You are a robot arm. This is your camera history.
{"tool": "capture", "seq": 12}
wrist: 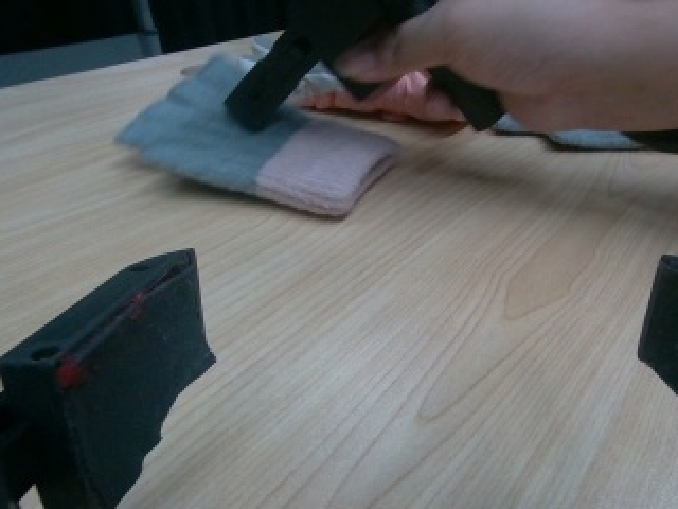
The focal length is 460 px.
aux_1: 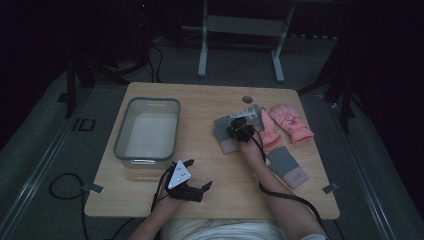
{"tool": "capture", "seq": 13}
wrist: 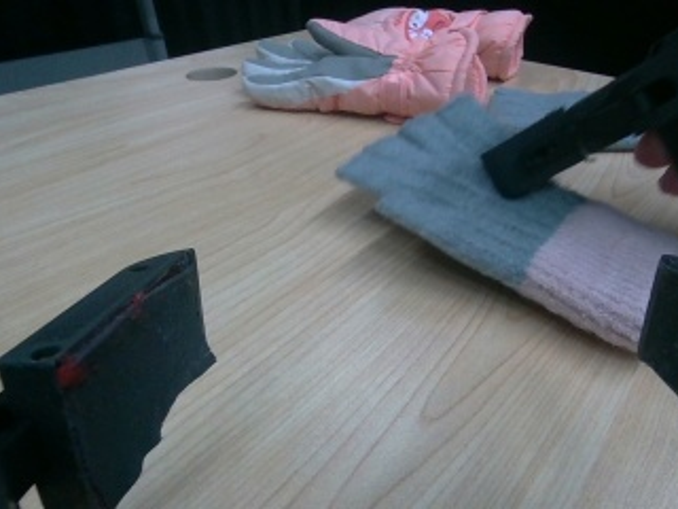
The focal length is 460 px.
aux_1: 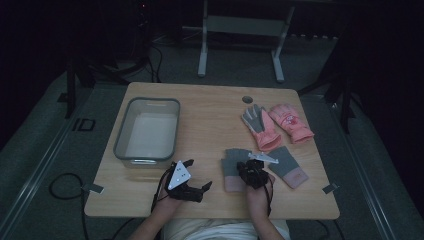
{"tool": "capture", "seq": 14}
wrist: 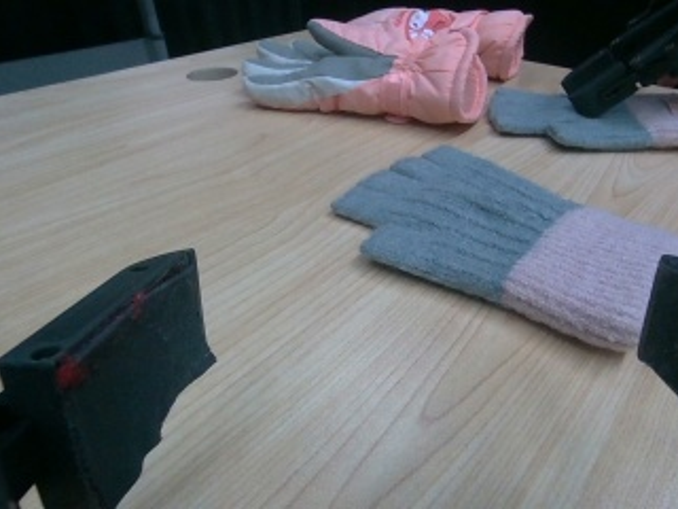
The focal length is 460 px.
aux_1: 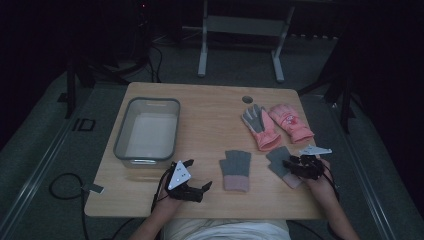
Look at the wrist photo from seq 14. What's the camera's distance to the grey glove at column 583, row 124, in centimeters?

approximately 31.1 cm

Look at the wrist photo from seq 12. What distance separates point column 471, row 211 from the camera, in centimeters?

approximately 24.2 cm

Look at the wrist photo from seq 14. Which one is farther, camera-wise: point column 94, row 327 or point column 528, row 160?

point column 528, row 160

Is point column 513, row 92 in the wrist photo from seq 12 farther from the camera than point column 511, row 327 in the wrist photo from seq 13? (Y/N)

Y

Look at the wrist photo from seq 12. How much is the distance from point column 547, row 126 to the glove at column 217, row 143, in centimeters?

approximately 17.8 cm

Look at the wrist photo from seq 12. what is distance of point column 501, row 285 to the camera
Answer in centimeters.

approximately 19.4 cm

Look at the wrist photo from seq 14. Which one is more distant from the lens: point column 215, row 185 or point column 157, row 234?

point column 215, row 185

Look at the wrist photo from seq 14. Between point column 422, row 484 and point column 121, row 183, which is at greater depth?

point column 121, row 183

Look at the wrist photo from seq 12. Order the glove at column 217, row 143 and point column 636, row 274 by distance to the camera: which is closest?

point column 636, row 274

